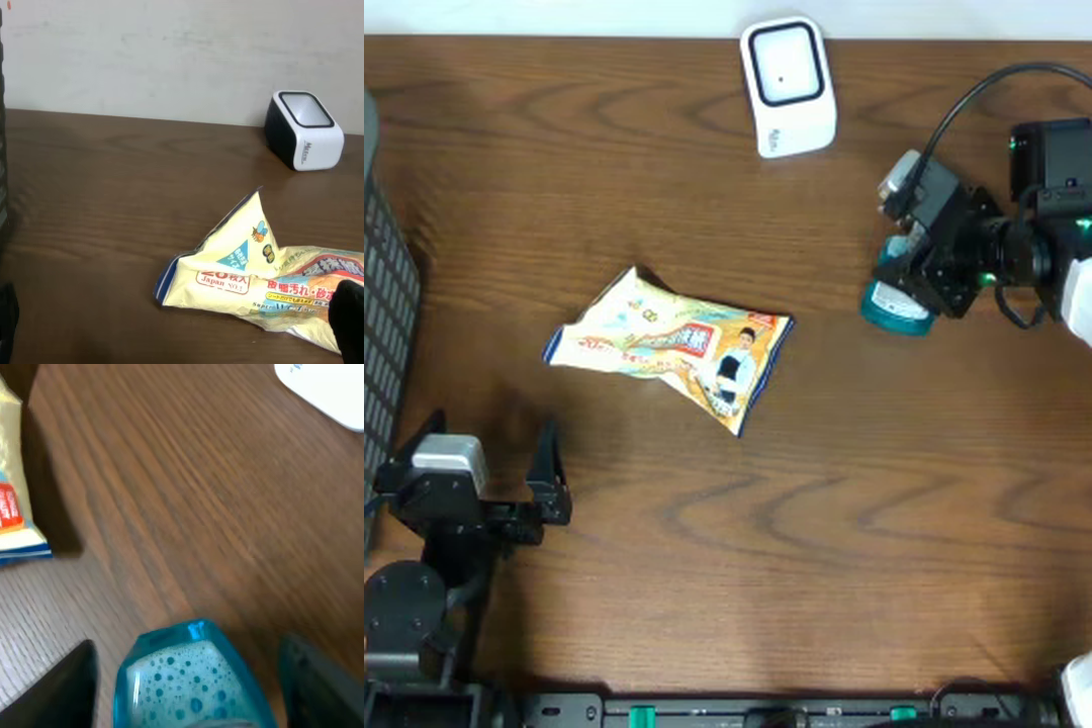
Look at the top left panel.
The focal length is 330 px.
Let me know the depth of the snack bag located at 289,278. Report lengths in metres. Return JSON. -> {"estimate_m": 0.252}
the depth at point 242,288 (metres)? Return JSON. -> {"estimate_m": 0.244}
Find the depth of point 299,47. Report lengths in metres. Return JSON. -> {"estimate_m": 0.565}
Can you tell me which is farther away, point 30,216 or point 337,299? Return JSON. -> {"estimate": "point 30,216"}
